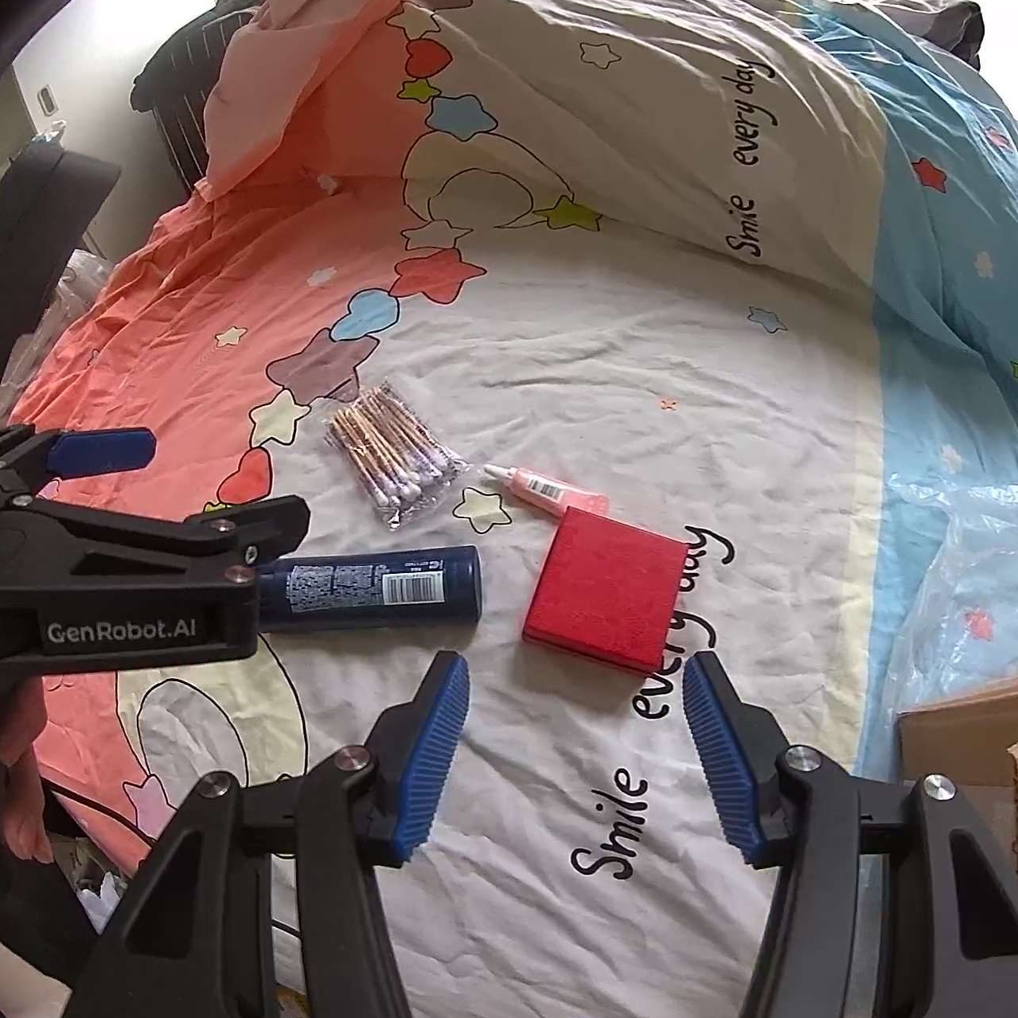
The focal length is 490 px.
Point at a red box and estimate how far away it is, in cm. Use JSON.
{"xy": [605, 597], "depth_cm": 23.7}
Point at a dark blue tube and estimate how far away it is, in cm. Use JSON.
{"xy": [423, 586], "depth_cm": 23.7}
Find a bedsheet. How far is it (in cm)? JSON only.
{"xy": [724, 266], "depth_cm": 38.4}
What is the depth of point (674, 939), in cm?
20.0
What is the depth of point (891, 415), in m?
0.34
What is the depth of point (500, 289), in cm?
35.9
